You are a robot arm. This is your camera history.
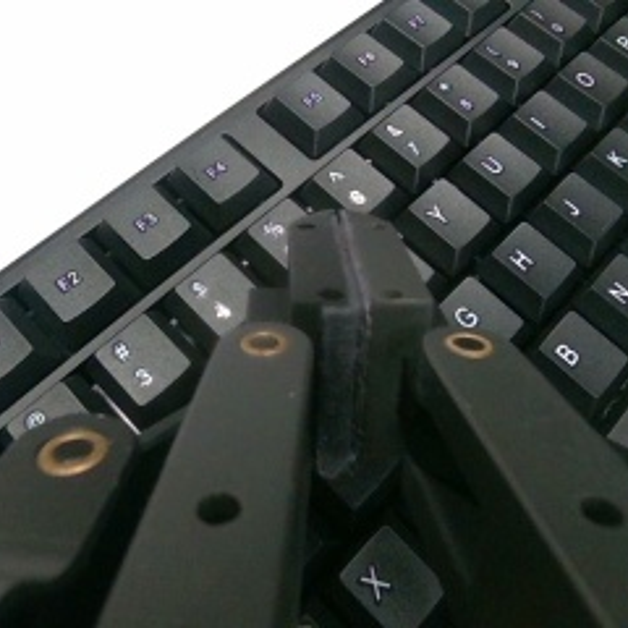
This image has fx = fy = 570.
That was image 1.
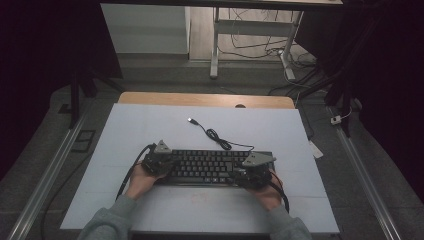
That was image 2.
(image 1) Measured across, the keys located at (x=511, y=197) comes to 1.6 cm.
